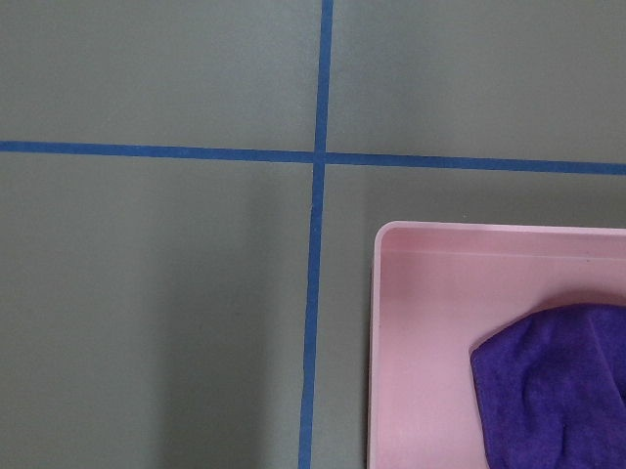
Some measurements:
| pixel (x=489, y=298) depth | 380 mm |
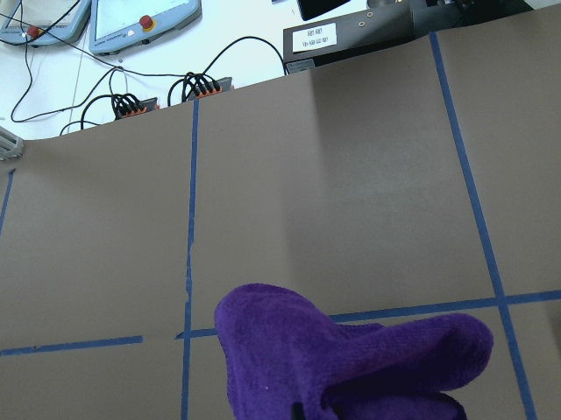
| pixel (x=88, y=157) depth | 748 mm |
